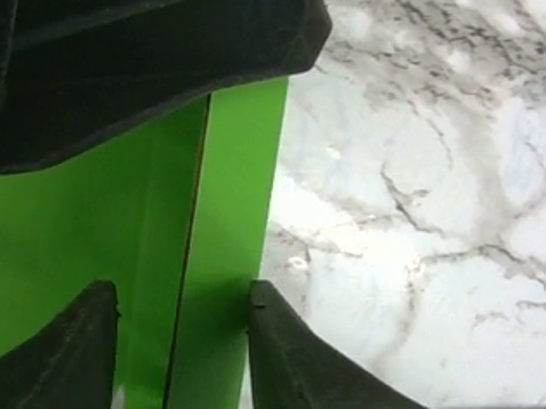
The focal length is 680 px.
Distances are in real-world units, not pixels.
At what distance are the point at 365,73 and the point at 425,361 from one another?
0.352ft

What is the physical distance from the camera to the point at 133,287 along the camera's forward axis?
219mm

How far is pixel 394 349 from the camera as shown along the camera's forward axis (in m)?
0.251

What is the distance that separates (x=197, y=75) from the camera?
12.1 centimetres

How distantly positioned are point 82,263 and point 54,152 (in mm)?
121

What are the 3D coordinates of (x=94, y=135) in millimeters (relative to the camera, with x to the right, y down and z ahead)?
(-28, -11, 106)

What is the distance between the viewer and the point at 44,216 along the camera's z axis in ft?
0.688

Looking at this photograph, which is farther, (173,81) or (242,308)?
(242,308)

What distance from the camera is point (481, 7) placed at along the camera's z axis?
25.3cm

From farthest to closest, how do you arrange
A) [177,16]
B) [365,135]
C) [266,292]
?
[365,135] → [266,292] → [177,16]

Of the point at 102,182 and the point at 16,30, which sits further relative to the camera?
the point at 102,182

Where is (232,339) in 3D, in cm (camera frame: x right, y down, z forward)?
(-0.9, 2.9, 14.7)

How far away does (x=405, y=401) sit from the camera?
0.279 feet

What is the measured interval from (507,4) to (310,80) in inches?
3.23

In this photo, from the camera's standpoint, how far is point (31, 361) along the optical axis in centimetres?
9.6

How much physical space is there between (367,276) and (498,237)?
0.054 meters

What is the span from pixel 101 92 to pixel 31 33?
2.3 cm

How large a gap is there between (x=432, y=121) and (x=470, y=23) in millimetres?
39

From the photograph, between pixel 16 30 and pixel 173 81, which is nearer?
pixel 16 30

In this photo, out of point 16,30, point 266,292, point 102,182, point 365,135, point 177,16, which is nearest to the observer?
point 16,30

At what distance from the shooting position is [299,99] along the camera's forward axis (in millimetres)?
234

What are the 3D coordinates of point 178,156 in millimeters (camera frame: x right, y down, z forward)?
(-31, -16, 221)

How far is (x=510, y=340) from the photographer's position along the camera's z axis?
0.265 m
